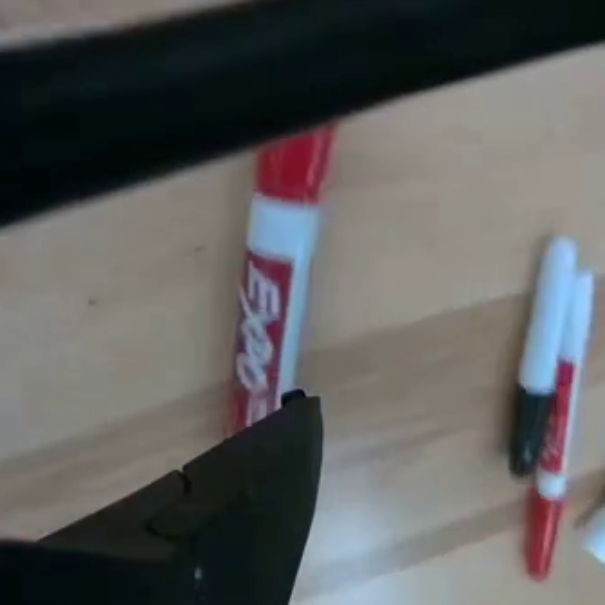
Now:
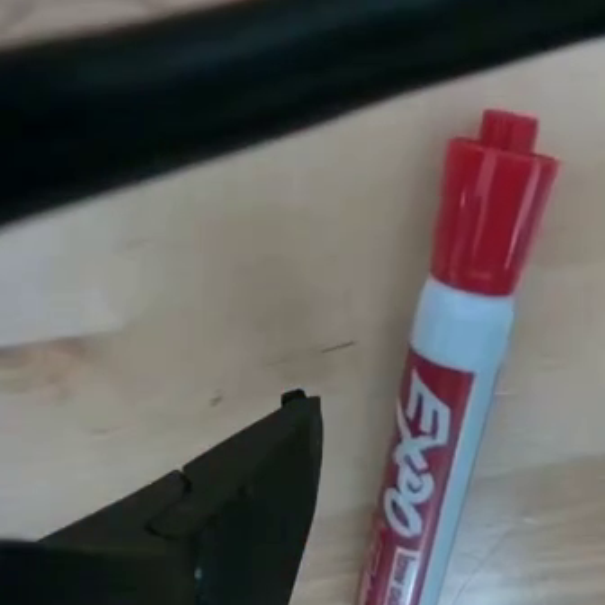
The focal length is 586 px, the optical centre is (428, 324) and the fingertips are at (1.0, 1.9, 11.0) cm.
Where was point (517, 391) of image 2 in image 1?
[329, 281]
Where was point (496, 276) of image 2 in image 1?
[302, 191]
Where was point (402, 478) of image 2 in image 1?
[249, 345]
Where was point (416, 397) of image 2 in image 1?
[253, 284]
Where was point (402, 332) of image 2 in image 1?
[239, 238]
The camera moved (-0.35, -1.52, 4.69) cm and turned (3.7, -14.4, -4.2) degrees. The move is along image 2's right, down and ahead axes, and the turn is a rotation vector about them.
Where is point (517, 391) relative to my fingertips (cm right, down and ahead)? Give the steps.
Same point in image 1: (329, 281)
Lens distortion: small
Without the rotation = (329, 281) rotated by (-3.7, 14.4, 4.2) degrees = (479, 318)
Shift in y = 318 − 391 = -73 px
Pixels from centre = 318 − 324 = -6 px
Depth = (focal length × move down − pixels from centre × move ahead) ÷ shift = (586 × (-1.52) − (-6) × 4.69) ÷ (-73) = (-890.72 − (-28.14)) ÷ (-73) = -862.58 ÷ (-73) = 11.8 cm
Right of the camera = (x − centre x) × depth ÷ focal length = (517 − 428) × 11.8 ÷ 586 = 1.8 cm
Down from the camera = (y − centre y) × depth ÷ focal length = (391 − 324) × 11.8 ÷ 586 = 1.3 cm
Offset = (right, down, depth) − fingertips = (1.8, 1.3, 11.8) − (1.0, 1.9, 11.0) = (0.8, -0.6, 0.8) cm
Between the fingers? maybe
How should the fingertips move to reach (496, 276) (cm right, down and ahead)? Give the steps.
Same point in image 1: (302, 191)
Lens distortion: small
Without the rotation = (302, 191) rotated by (-3.7, 14.4, 4.2) degrees = (460, 229)
Shift in y = 229 − 276 = -47 px
Pixels from centre = 229 − 324 = -95 px
Depth = (focal length × move down − pixels from centre × move ahead) ÷ shift = (586 × (-1.52) − (-95) × 4.69) ÷ (-47) = (-890.72 − (-445.55)) ÷ (-47) = -445.17 ÷ (-47) = 9.5 cm
Right of the camera = (x − centre x) × depth ÷ focal length = (496 − 428) × 9.5 ÷ 586 = 1.1 cm
Down from the camera = (y − centre y) × depth ÷ focal length = (276 − 324) × 9.5 ÷ 586 = -0.8 cm
Offset = (right, down, depth) − fingertips = (1.1, -0.8, 9.5) − (1.0, 1.9, 11.0) = (0.1, -2.7, -1.5) cm
Between the fingers? no
